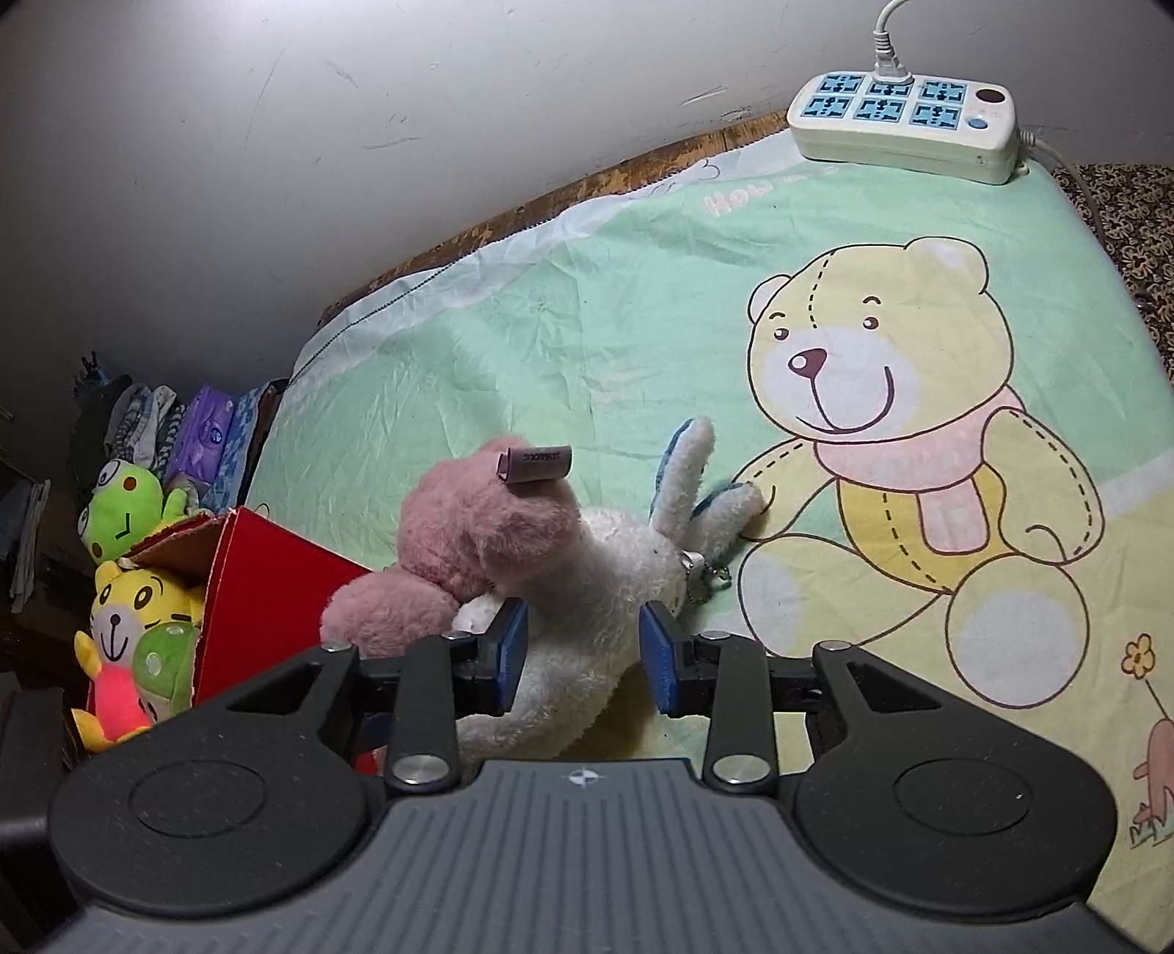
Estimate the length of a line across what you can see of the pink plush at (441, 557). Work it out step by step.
Real size ≈ 4.2 cm
Opposite edges: (404, 499), (469, 600)
Size in the image = √((469 − 404)² + (600 − 499)²) = 120 px
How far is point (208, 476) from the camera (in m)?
0.635
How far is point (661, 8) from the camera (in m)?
0.320
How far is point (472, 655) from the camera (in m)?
0.100
